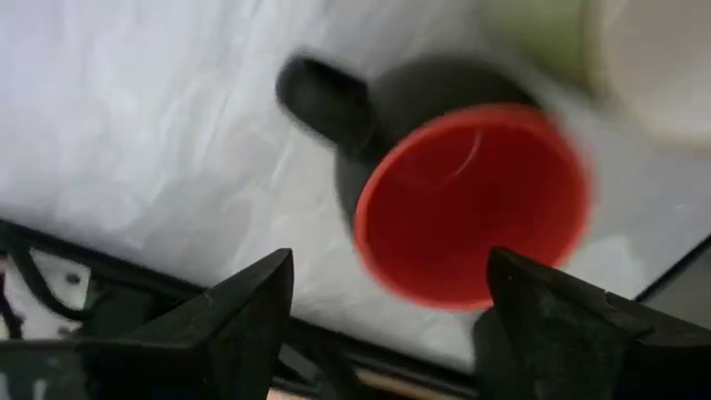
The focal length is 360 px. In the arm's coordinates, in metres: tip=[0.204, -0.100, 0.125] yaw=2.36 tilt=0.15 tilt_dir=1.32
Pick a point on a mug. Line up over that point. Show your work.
Mug: pixel (472, 187)
Going straight down, the gripper lands at: (358, 135)
Error right in the image ≈ 0.067 m
Error up in the image ≈ -0.025 m
Image right, in the arm's axes = (cos(yaw), sin(yaw)) = (cos(2.36), sin(2.36)) = (-0.710, 0.704)
Image up, in the arm's axes = (-sin(yaw), cos(yaw)) = (-0.704, -0.710)
Move = error right × image right + error up × image up = 0.067 × (-0.710, 0.704) + (-0.025) × (-0.704, -0.710) = (-0.030, 0.065) m
New position = tip + move = (0.204, -0.100) + (-0.030, 0.065) = (0.174, -0.035) m
Length of the move = √((-0.030)² + 0.065²) = 0.072 m
Already lined up (within 0.02 m)? 0.072 ≥ 0.02, so no
